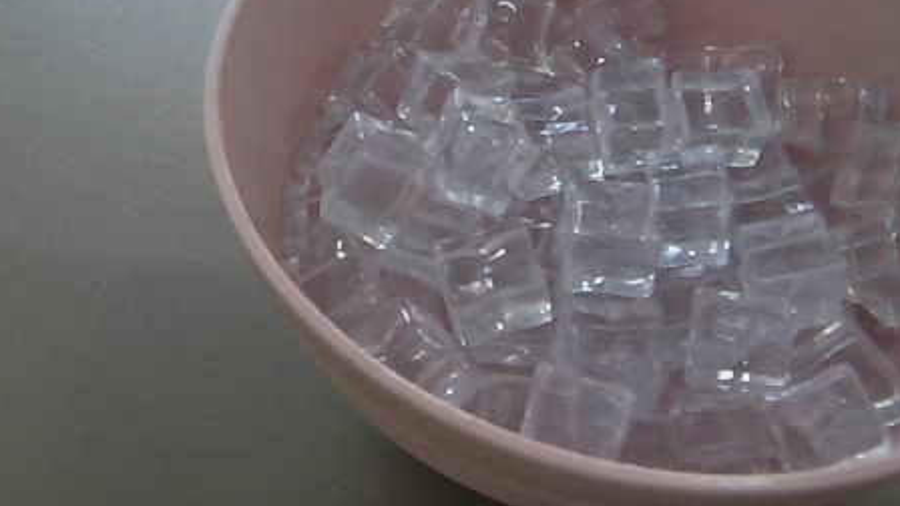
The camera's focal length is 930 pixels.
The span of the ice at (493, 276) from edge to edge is 25 mm.
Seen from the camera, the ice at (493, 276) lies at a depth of 231 mm.
